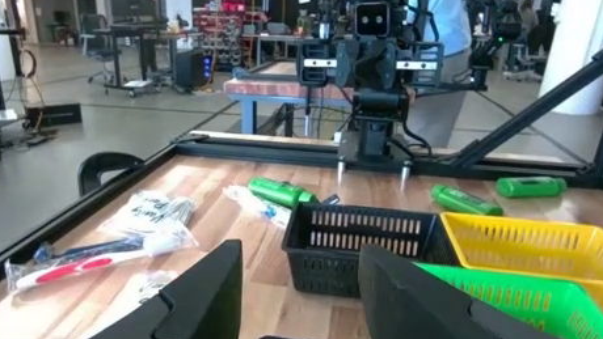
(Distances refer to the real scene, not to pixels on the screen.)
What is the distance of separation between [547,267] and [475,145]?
30.8cm

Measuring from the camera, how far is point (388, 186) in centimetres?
67.5

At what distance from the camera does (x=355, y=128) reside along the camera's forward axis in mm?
807

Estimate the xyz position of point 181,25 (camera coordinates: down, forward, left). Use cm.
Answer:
(-148.8, 439.9, 124.6)

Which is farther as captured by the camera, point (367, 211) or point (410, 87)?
point (410, 87)

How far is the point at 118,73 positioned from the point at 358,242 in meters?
4.349

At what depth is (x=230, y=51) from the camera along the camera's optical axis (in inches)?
173.30

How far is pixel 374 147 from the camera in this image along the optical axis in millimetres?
733

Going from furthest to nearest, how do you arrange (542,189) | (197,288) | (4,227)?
(4,227) → (542,189) → (197,288)

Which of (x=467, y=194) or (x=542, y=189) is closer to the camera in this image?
(x=467, y=194)

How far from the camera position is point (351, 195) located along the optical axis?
0.633 meters

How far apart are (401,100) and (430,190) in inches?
5.82

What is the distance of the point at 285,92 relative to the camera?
5.327 ft

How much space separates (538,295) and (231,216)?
0.343m

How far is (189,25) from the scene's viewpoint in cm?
440.1

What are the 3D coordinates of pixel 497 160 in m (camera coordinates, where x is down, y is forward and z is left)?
(-0.014, 0.751, -0.329)

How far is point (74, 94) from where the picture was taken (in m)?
4.272

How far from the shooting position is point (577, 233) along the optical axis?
0.439 metres

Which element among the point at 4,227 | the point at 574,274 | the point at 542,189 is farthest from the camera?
the point at 4,227

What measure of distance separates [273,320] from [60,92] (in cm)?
469.1

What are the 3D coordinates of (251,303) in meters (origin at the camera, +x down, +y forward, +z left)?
(0.122, 0.378, 0.046)

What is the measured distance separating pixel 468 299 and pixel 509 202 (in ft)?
2.051

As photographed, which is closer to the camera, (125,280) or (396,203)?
(125,280)
